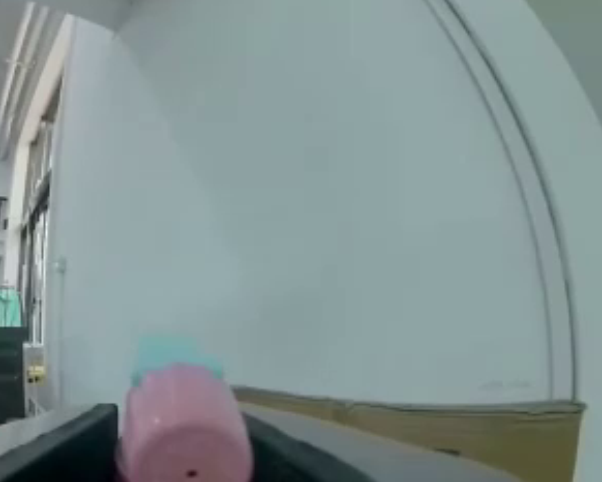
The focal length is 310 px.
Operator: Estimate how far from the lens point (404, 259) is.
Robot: Roughly 49.6cm.
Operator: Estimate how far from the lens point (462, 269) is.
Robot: Roughly 45.0cm.
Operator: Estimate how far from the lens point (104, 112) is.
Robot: Roughly 128.9cm.
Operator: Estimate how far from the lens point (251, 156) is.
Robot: Roughly 69.1cm.
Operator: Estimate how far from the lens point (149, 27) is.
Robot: Roughly 108.2cm.
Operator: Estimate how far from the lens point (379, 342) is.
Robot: Roughly 49.6cm.
